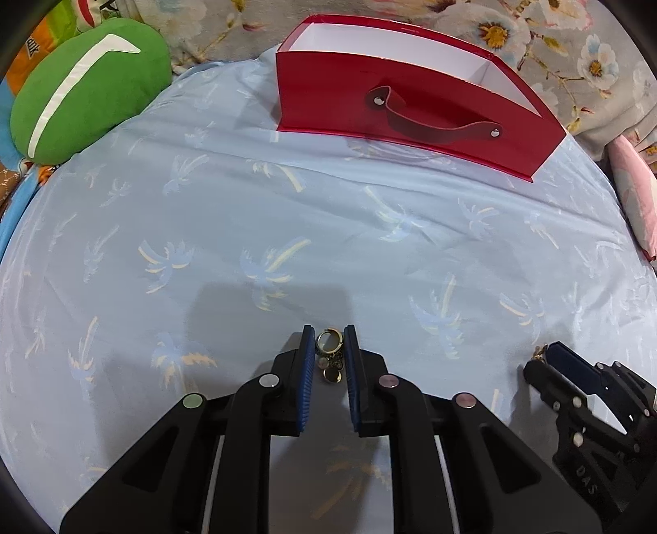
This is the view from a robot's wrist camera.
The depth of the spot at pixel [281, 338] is 12.7 cm.
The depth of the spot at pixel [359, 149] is 21.8 cm.
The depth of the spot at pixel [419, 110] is 19.6 cm.
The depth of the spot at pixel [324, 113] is 21.5 cm.
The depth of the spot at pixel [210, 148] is 20.8 cm.
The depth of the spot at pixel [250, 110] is 24.8 cm.
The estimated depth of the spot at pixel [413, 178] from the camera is 19.9 cm.
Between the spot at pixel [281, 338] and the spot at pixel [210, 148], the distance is 19.5 cm.
